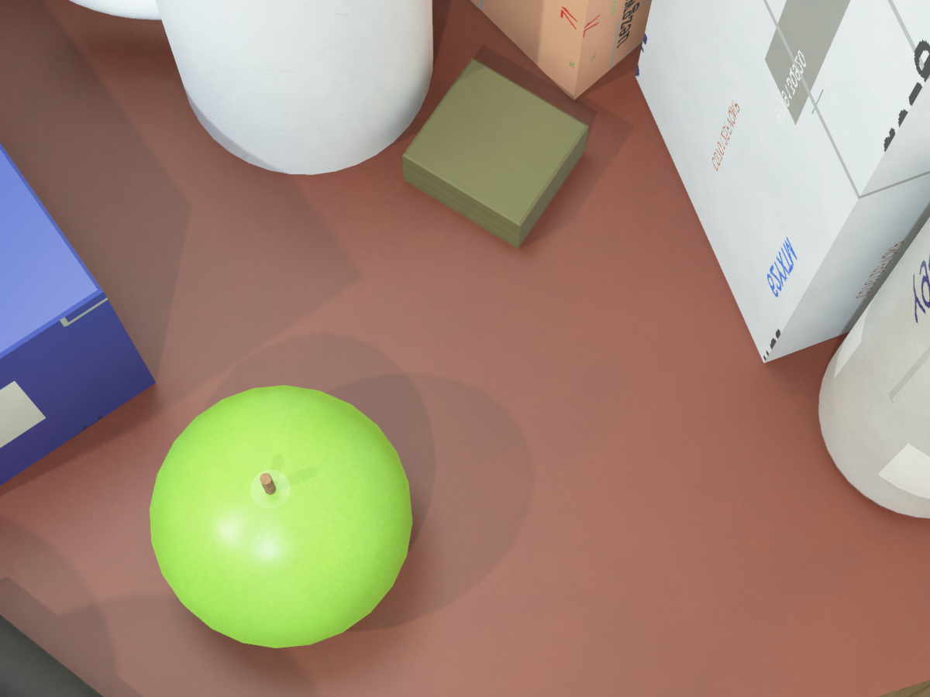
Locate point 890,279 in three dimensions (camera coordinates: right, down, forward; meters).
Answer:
(0.090, -0.015, 0.379)

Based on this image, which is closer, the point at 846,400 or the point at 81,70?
the point at 846,400

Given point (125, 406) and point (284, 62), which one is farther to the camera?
point (125, 406)

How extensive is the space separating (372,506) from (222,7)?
113mm

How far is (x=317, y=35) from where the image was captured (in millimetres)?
394

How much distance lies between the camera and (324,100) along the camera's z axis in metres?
0.426

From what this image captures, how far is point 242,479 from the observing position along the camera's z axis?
38.7cm

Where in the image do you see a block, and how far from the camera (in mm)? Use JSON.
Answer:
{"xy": [494, 152], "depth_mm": 450}

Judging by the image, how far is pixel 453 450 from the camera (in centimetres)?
44.5

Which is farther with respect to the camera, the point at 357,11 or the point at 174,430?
the point at 174,430

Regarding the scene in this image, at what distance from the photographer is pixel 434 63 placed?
1.564ft

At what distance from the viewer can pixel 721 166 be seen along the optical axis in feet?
1.400

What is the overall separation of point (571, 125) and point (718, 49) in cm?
6.3

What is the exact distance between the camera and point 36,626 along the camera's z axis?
0.432 metres

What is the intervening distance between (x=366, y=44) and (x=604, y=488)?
123mm

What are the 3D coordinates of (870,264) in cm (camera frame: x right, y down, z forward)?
(9.0, -1.9, 39.8)

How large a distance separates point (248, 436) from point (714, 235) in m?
0.136

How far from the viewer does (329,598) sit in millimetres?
390
